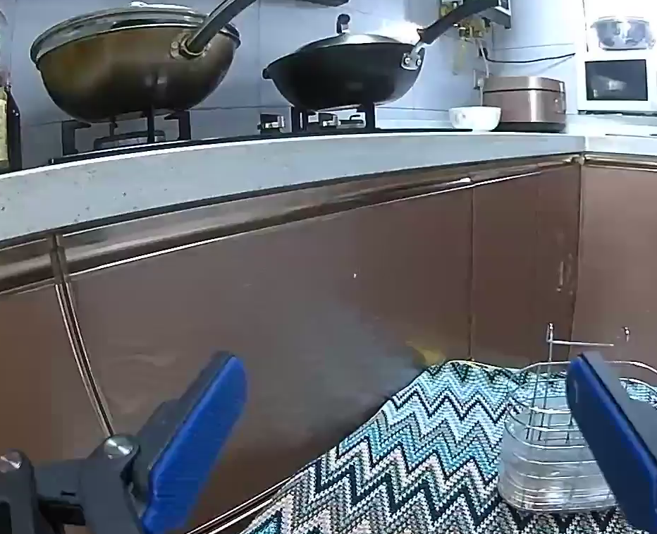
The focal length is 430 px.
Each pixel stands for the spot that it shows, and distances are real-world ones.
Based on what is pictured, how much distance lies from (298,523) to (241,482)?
0.313 feet

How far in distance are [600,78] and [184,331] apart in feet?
5.401

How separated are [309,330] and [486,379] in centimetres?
27.0

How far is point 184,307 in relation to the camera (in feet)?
1.174

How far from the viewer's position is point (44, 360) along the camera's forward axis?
0.911ft

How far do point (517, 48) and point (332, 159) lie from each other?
1.533 metres

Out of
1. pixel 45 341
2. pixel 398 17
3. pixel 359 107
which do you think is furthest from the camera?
pixel 398 17

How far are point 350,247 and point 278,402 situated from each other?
0.185 m

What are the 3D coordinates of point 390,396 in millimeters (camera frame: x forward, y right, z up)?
(575, 80, -179)

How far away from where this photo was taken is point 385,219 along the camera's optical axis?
0.504 m

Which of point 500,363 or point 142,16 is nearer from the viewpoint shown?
point 142,16

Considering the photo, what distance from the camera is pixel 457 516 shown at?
1.137 feet

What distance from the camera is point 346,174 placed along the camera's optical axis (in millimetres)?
444

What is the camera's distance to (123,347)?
1.068ft

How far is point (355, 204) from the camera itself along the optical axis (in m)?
0.468

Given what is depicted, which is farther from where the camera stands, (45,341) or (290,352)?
(290,352)

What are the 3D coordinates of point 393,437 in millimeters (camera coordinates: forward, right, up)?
(472, 68, -199)

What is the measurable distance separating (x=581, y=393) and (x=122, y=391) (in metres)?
0.343

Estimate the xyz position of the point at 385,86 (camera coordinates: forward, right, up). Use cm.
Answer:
(75.0, 9.8, 33.4)

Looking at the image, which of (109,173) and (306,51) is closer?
(109,173)

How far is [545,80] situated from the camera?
125.7 cm

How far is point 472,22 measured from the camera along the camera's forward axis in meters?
1.385

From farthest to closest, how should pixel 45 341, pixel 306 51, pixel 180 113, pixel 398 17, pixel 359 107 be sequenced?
1. pixel 398 17
2. pixel 359 107
3. pixel 306 51
4. pixel 180 113
5. pixel 45 341
